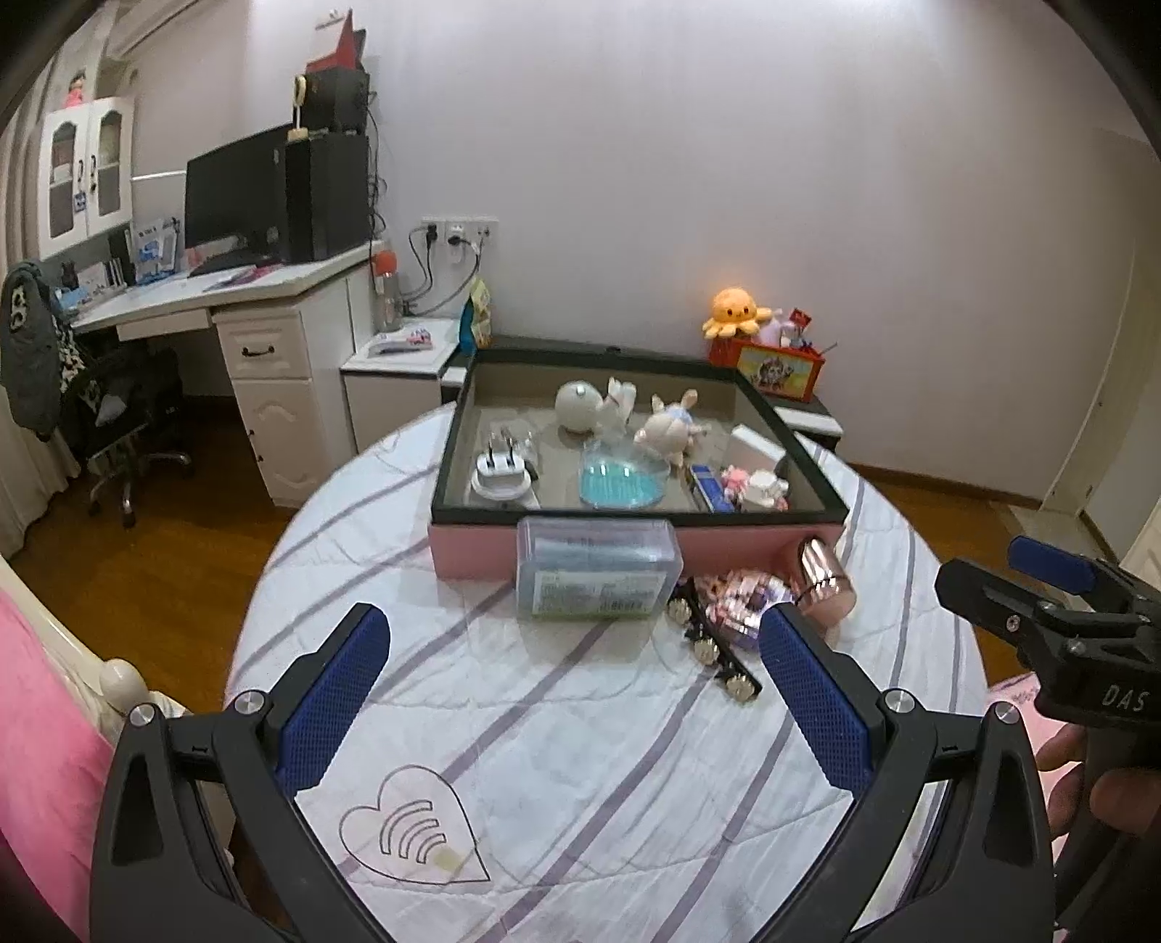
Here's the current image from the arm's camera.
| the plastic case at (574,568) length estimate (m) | 0.087 |
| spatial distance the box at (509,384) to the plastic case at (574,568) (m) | 0.262 |
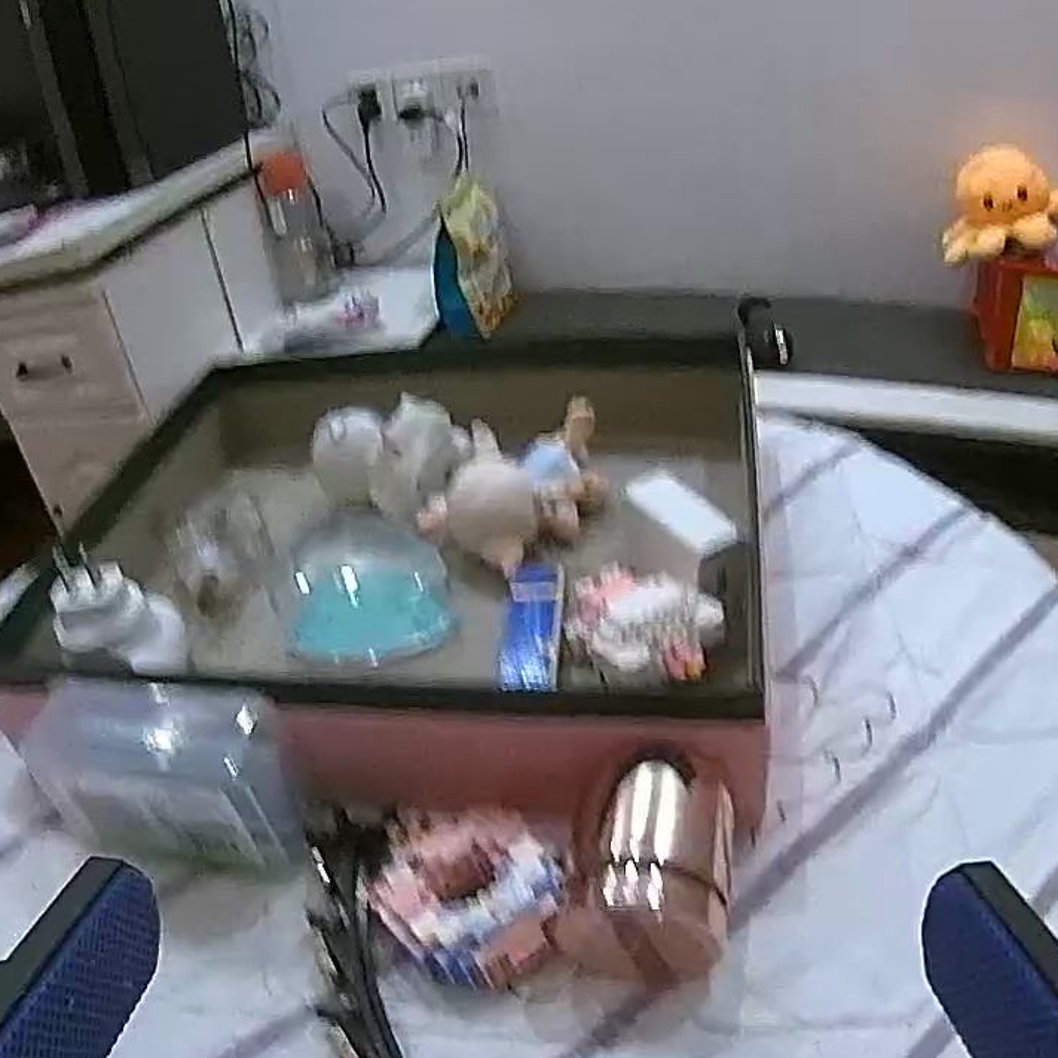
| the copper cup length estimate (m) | 0.063 |
